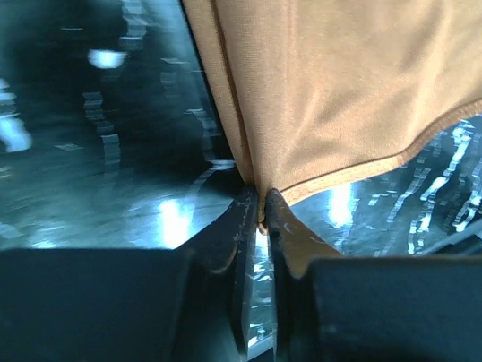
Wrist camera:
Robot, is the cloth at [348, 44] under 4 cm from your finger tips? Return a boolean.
False

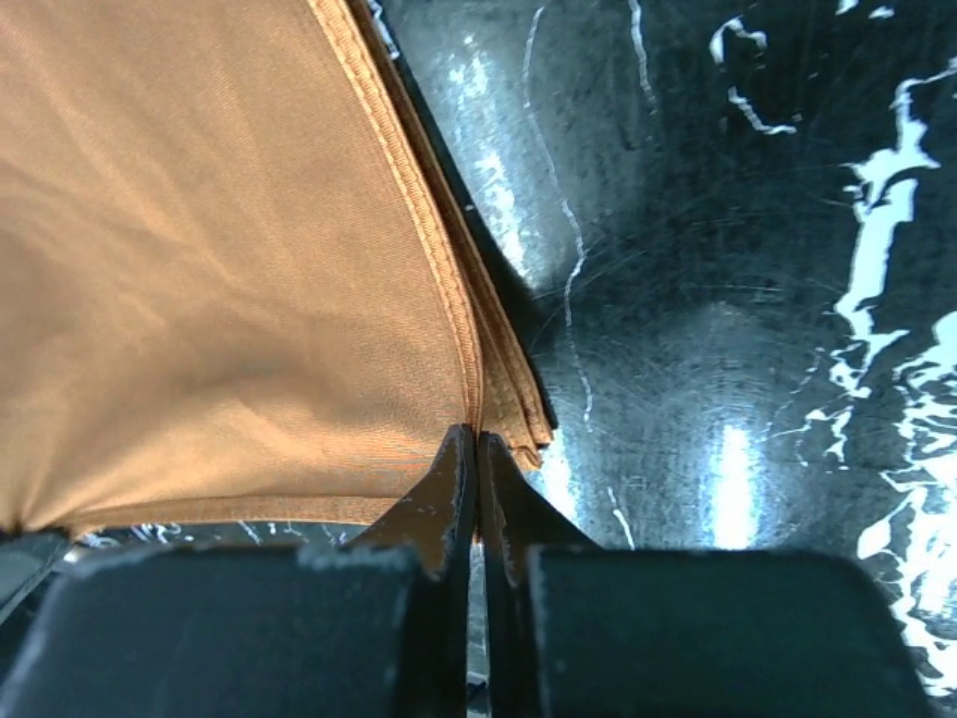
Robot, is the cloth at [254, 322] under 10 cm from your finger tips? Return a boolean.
True

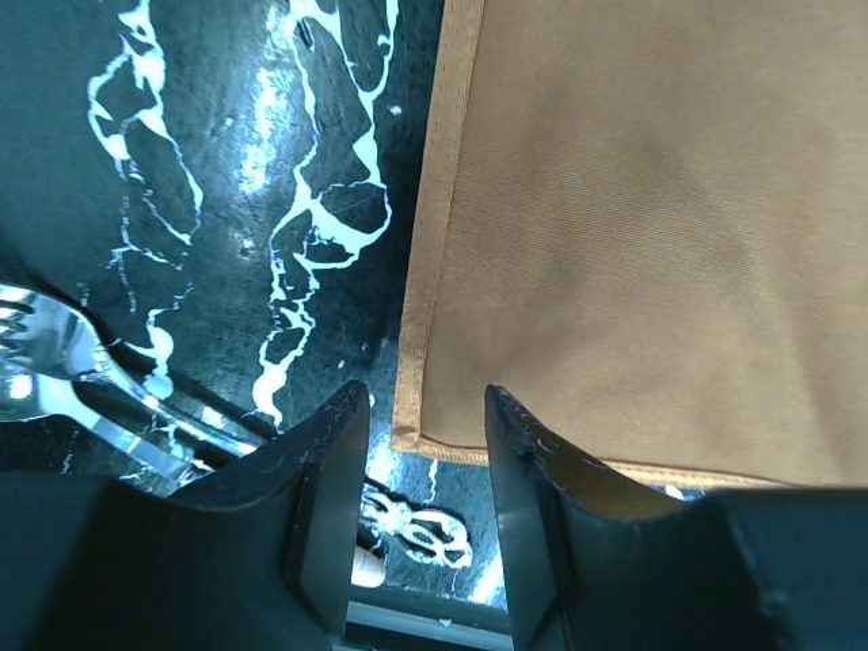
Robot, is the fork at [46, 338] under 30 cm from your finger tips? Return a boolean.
True

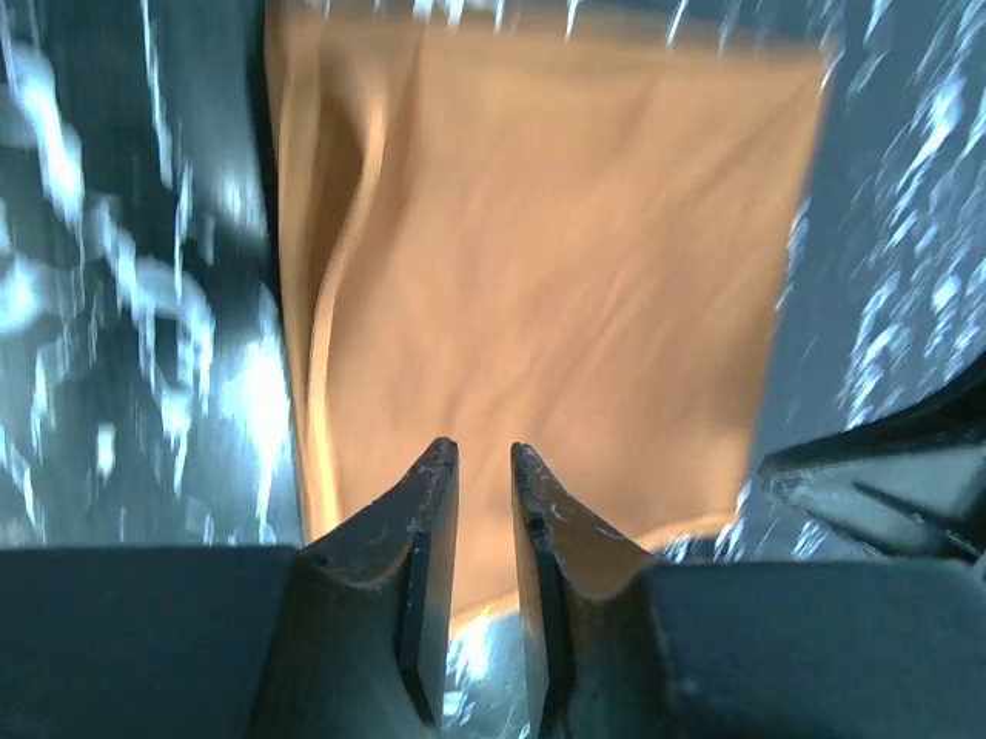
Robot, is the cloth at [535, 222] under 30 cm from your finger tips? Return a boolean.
True

